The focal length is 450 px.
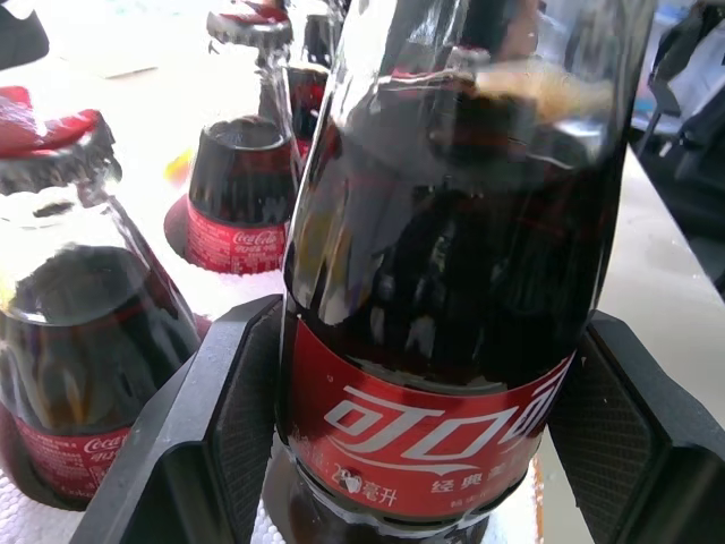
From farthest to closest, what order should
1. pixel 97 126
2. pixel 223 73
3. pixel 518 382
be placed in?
pixel 223 73 → pixel 97 126 → pixel 518 382

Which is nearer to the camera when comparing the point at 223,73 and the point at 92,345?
the point at 92,345

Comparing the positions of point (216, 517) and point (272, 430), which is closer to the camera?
point (216, 517)

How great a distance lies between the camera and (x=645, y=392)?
0.063 metres

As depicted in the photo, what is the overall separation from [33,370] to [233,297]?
68 millimetres

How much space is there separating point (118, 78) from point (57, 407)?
466 millimetres

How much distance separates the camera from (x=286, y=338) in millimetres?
75

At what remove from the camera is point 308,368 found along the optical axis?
68mm

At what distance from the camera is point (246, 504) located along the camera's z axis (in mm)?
71

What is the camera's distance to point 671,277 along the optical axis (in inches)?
15.04

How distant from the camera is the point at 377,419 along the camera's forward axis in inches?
2.51

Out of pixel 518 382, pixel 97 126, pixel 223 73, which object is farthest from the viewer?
pixel 223 73

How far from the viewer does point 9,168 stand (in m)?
0.074

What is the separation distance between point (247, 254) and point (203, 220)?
1.9 centimetres

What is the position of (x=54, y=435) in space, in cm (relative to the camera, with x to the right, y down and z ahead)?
(-7.4, 3.9, 10.6)

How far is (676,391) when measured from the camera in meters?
0.064

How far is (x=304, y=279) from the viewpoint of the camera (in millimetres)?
67

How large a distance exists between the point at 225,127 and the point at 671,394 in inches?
5.38

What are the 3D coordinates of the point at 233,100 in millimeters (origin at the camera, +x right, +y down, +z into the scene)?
(-40, -54, 139)

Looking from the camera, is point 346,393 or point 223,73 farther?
point 223,73

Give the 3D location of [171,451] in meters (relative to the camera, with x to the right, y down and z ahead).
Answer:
(-0.024, 0.023, 0.057)

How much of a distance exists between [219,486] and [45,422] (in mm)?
69

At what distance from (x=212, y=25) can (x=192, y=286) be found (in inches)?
3.35
